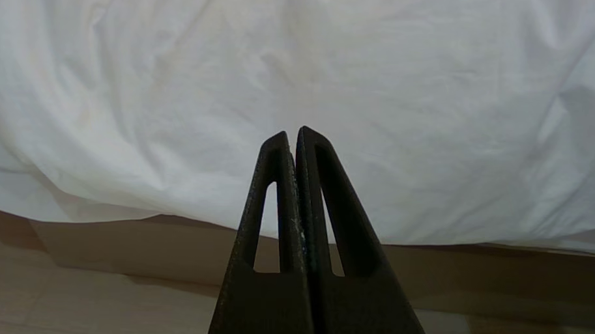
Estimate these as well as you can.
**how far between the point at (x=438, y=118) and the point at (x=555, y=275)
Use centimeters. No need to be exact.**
45

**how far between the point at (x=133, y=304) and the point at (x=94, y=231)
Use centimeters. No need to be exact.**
17

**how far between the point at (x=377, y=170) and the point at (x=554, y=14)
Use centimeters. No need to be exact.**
19

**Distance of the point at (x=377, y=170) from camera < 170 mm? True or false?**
false

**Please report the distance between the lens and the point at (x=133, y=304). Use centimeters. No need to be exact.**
78

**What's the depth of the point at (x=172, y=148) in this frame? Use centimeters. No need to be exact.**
35

